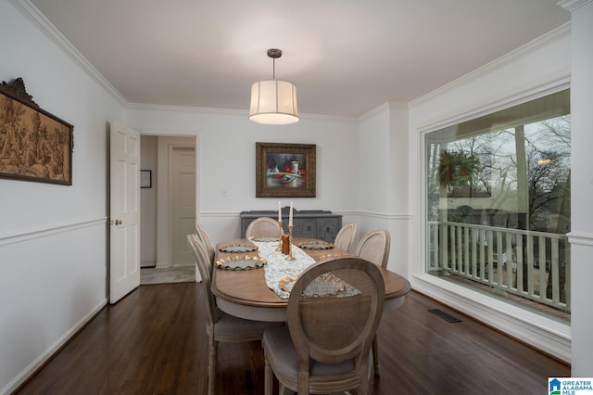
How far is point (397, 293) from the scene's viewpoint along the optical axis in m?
1.58

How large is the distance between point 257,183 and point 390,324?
2.56m

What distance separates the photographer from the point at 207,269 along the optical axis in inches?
74.5

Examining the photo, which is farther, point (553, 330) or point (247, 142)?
point (247, 142)

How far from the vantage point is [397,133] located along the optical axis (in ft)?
13.9

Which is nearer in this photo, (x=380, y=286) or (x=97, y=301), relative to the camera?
(x=380, y=286)

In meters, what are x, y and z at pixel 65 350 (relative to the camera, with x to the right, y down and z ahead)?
(-1.78, 1.18, 2.47)

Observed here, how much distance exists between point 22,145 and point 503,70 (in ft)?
12.3

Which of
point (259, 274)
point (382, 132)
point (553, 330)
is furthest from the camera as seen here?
point (382, 132)

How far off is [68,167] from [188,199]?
113 inches

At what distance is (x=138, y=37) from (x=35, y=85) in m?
0.78

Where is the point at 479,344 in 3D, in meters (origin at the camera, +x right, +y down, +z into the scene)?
(1.48, 1.19, 2.60)

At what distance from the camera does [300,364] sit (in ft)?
4.43

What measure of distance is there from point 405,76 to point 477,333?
250 centimetres

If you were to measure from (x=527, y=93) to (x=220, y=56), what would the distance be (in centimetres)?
259

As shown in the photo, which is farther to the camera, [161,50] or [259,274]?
[161,50]

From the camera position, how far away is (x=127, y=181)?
3879 millimetres

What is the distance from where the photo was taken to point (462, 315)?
324 centimetres

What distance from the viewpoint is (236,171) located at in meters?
4.56

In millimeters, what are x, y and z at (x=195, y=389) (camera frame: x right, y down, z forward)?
(-621, 1177, 1965)

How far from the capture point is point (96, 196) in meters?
3.29

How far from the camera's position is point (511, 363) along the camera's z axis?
2.31 m

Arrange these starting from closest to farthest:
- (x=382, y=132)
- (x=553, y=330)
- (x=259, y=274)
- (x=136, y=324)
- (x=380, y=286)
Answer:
(x=380, y=286) → (x=259, y=274) → (x=553, y=330) → (x=136, y=324) → (x=382, y=132)
